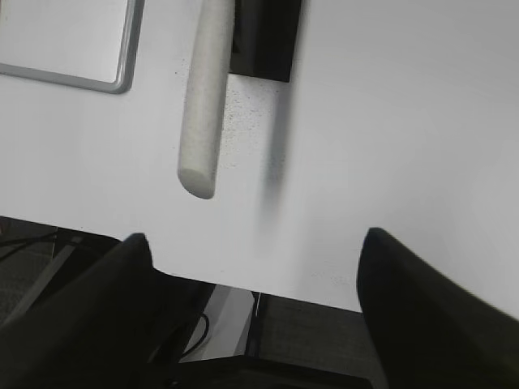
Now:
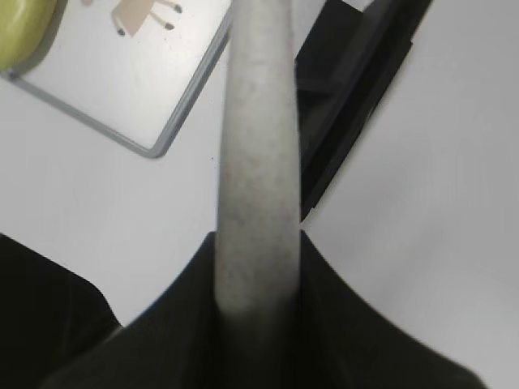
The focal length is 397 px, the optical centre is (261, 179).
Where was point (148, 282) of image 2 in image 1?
[161, 216]
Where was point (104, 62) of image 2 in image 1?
[48, 20]
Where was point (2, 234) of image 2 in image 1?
[14, 220]
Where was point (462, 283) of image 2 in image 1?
[471, 100]
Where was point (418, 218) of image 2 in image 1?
[396, 51]
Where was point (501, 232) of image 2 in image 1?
[488, 32]
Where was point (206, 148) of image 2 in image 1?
[167, 64]
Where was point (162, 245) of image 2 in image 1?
[161, 174]
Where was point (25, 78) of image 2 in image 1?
out of view
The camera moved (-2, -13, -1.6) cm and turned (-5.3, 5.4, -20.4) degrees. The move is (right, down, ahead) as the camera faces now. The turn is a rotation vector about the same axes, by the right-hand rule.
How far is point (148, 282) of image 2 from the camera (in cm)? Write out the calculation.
Match in image 1: (161, 216)
Lens distortion: small
Corrected for the turn = (161, 216) rotated by (5.3, -5.4, 20.4) degrees = (121, 136)
Parallax in y = 136 - 282 = -146 px
Pixels from centre = 136 - 179 = -43 px
Depth = (focal length · move down - pixels from centre · move ahead) / parallax = (397 · (-13) - (-43) · (-1.6)) / (-146) = (-5161 - 68.8) / (-146) = -5229.8 / (-146) = 35.8 cm
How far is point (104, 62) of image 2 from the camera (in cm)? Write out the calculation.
Match in image 1: (48, 20)
Lens distortion: small
Corrected for the turn = (48, 20) rotated by (5.3, -5.4, 20.4) degrees = (70, -113)
Parallax in y = -113 - 62 = -175 px
Pixels from centre = -113 - 179 = -292 px
Depth = (focal length · move down - pixels from centre · move ahead) / parallax = (397 · (-13) - (-292) · (-1.6)) / (-175) = (-5161 - 467.2) / (-175) = -5628.2 / (-175) = 32.2 cm
